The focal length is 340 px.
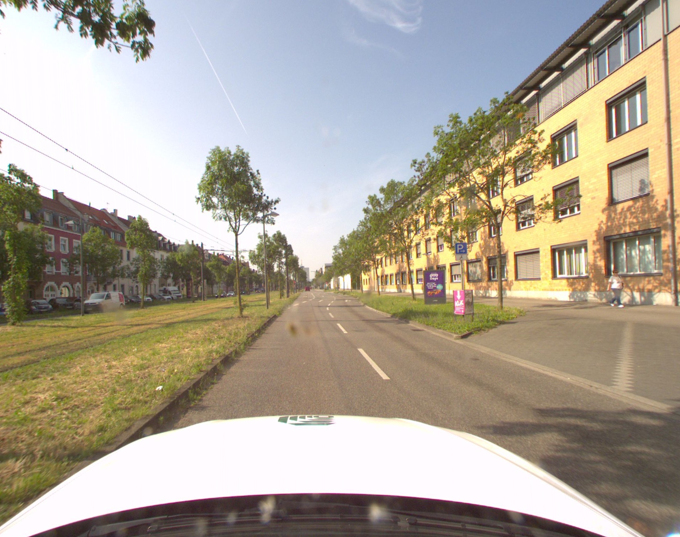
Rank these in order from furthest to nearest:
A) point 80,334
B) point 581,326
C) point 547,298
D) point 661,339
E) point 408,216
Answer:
1. point 408,216
2. point 547,298
3. point 80,334
4. point 581,326
5. point 661,339

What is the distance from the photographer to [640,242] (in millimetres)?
17938

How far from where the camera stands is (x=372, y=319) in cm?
1643

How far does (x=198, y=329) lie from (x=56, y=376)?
5.87m

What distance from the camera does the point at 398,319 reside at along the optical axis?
1646cm

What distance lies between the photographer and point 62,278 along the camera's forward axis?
44368 mm

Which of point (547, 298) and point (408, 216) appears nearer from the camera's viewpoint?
point (547, 298)

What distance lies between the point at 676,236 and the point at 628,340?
33.4ft

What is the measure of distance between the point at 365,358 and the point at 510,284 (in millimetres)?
23226

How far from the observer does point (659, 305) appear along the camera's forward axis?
1597 centimetres

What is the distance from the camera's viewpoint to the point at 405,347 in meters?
8.87

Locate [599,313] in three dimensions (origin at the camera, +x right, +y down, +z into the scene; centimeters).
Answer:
(989, 175, 1449)

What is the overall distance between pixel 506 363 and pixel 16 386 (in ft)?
29.3

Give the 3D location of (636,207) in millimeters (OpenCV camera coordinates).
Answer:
(13359, -2685, 17542)

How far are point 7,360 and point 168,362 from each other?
189 inches

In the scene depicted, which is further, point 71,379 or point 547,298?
point 547,298

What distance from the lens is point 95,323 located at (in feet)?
55.3

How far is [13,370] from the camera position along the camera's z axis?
6.17 meters

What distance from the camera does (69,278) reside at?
1798 inches

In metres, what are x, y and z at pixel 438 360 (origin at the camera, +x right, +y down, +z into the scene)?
(1.99, 1.91, 7.35)

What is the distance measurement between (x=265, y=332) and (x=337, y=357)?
4.84 m

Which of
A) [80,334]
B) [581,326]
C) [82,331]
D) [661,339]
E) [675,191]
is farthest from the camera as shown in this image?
[675,191]

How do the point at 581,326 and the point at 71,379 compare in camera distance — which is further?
the point at 581,326
